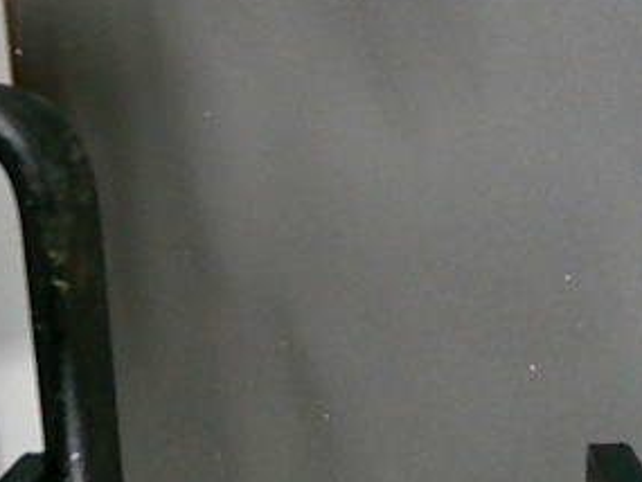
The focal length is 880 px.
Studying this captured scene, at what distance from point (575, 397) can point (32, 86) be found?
0.691 feet

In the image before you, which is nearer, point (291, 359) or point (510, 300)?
point (510, 300)

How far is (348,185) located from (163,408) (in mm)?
110

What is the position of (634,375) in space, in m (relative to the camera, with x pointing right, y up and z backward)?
(0.099, -0.042, -0.273)

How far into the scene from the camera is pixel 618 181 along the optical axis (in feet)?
0.85

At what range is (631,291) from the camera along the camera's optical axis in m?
0.27

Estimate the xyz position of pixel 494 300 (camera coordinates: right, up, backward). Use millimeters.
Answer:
(56, -19, -280)

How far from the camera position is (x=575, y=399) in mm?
281

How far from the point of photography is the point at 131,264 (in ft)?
1.03

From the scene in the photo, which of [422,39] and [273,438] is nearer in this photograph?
[422,39]

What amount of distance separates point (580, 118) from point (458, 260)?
0.194 feet

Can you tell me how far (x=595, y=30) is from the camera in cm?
25.0

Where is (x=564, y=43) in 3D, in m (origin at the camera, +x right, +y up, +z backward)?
(0.073, 0.059, -0.253)

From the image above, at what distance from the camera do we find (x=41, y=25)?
0.982ft

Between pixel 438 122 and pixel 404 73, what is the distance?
0.02m

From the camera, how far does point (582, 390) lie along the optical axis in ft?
0.92

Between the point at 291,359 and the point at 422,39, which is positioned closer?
the point at 422,39

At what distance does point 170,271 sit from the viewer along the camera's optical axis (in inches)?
12.21

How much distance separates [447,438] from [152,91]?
15.3 cm

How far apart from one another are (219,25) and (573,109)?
4.56 inches

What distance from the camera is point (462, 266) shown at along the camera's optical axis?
280 millimetres
